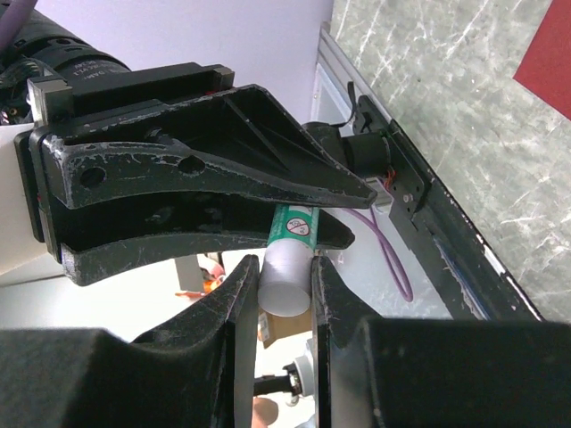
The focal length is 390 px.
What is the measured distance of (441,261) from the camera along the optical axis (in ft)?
1.517

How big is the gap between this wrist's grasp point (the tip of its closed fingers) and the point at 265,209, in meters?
0.040

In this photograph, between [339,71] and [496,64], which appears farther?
[339,71]

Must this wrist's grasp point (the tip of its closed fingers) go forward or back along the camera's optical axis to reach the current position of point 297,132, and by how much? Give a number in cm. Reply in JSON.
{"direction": "forward", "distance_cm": 3.2}

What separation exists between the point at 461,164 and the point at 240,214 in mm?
311

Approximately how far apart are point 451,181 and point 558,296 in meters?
0.160

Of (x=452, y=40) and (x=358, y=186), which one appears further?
(x=452, y=40)

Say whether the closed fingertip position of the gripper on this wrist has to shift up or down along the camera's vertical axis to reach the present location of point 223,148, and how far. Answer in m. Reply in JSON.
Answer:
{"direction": "up", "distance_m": 0.045}

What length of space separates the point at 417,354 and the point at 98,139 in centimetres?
12.6

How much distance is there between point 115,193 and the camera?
0.439ft

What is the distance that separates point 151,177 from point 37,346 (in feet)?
0.360

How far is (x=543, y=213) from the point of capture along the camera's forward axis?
31.4cm

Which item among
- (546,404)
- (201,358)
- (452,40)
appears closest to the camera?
(546,404)

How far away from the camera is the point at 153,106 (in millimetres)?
147

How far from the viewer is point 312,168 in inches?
6.70

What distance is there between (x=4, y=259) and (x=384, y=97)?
487 mm

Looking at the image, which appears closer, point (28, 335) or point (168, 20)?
point (28, 335)

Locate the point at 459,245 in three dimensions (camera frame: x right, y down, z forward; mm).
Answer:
(198, 36, 431)

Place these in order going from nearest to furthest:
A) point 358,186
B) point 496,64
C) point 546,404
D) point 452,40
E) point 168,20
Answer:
1. point 546,404
2. point 358,186
3. point 496,64
4. point 452,40
5. point 168,20

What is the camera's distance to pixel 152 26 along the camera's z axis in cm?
60.6

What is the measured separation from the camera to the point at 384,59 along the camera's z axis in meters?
0.512

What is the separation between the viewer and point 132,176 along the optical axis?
133mm

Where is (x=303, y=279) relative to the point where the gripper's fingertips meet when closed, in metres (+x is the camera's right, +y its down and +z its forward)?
(0.005, 0.005, -0.016)

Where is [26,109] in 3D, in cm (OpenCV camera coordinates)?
(-11.3, -4.6, 17.3)

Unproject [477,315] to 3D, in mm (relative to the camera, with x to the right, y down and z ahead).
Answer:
(210, 111, 412)

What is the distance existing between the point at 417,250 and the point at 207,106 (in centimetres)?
42.0

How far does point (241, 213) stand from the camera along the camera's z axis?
0.178 m
